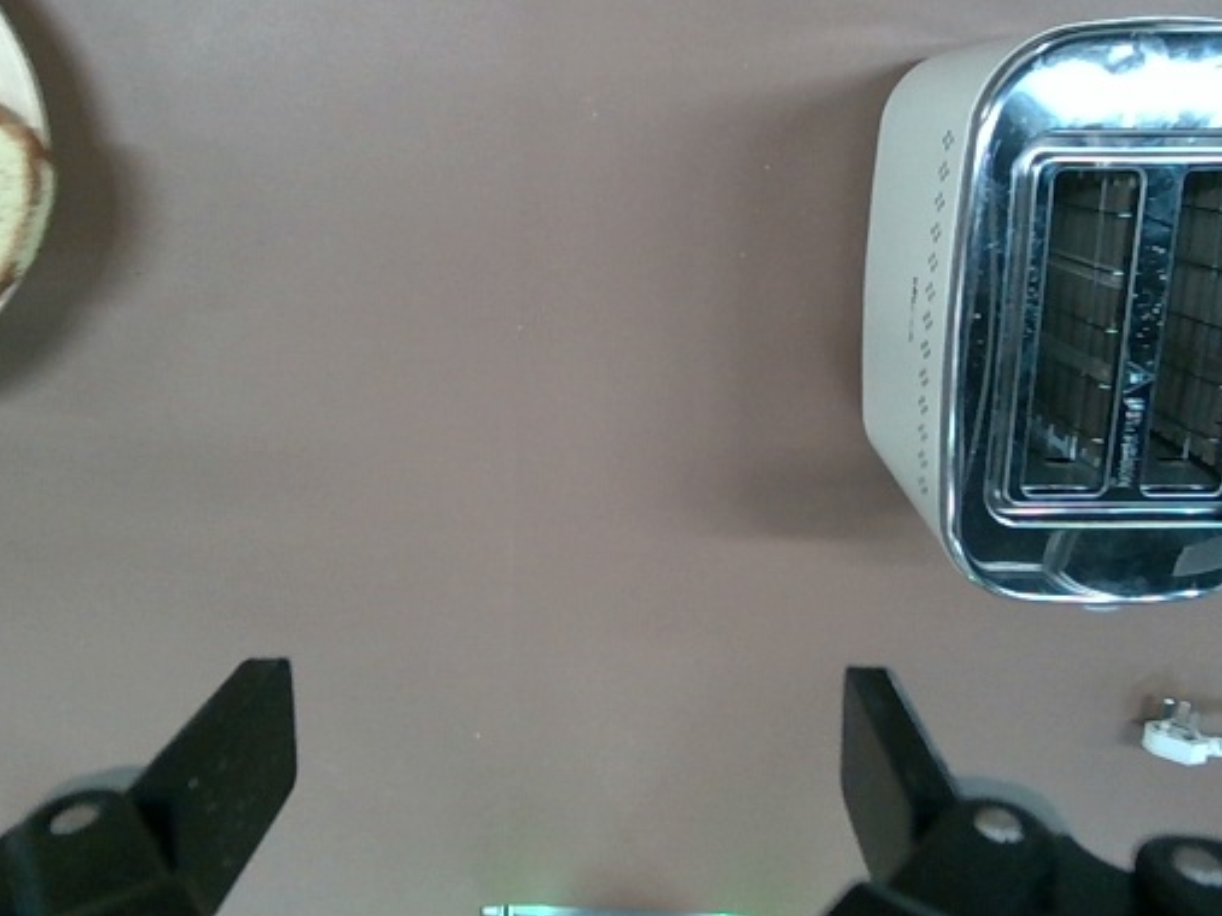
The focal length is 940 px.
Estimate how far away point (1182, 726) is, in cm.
62.1
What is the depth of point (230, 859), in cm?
12.7
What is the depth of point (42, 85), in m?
0.540
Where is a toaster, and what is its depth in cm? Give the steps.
Position in the image: (1105, 220)
Edge pixels: (1072, 600), (1121, 21)
Span in the image = sqrt((1121 - 1072)**2 + (600 - 21)**2) = 581 px
Actual span ~ 24.6 cm
Distance = focal length * actual span / span in the image = 940 * 24.6 / 581 = 39.8 cm
